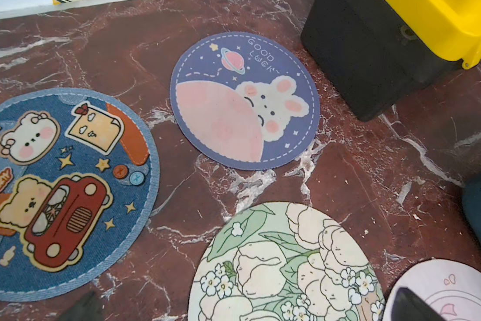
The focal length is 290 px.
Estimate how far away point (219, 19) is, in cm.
39.1
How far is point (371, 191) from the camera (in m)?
0.321
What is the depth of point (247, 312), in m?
0.248
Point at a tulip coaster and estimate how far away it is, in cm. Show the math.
Position in the image: (286, 296)
Opposite edges: (189, 299), (383, 299)
Span in pixels = 383 − 189 = 194 px
Real span ≈ 17.7 cm
Distance from the camera = focal length × real span ÷ span in pixels = 290 × 17.7 ÷ 194 = 26.5 cm
